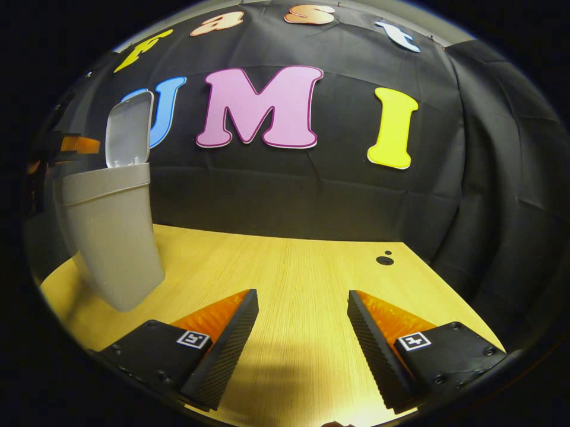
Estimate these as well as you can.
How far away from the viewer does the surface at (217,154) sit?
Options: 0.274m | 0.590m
0.590m
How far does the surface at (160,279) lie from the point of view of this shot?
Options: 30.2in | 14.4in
14.4in
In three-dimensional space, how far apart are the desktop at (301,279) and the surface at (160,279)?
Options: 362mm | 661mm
362mm
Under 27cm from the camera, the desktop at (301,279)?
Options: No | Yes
No
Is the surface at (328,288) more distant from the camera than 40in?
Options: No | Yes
No
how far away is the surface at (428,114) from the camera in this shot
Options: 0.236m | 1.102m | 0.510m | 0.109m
0.510m
